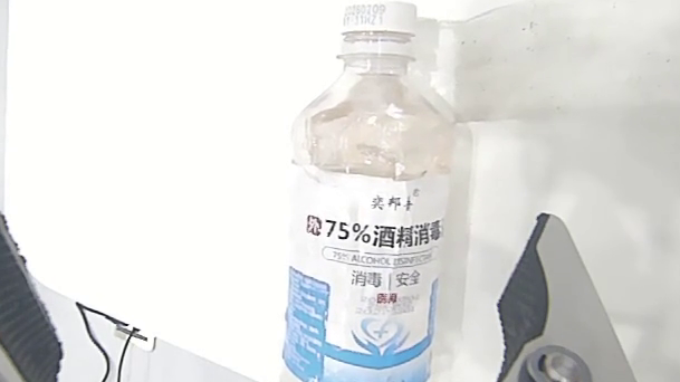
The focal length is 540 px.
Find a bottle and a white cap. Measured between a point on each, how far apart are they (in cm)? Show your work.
Bottle: pixel (372, 144), depth ≈ 19.7 cm
White cap: pixel (362, 17), depth ≈ 19.8 cm
Difference in the image plane ≈ 4.7 cm
Depth difference = 19.8 - 19.7 = 0.1 cm
Distance = √(difference in the image plane² + depth difference²) = √(4.7² + 0.1²) = 4.7 cm
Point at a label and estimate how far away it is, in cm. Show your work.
Pixel: (367, 238)
Edges: (289, 281), (436, 288)
Size in pixels = √((436 - 289)² + (288 - 281)²) = 147 px
Physical size ≈ 5.9 cm
Depth = focal length × physical size / size in pixels = 540 × 5.9 / 147 = 21.7 cm
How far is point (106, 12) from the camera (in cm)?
30.3
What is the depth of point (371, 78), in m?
0.204
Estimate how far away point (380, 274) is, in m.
0.203
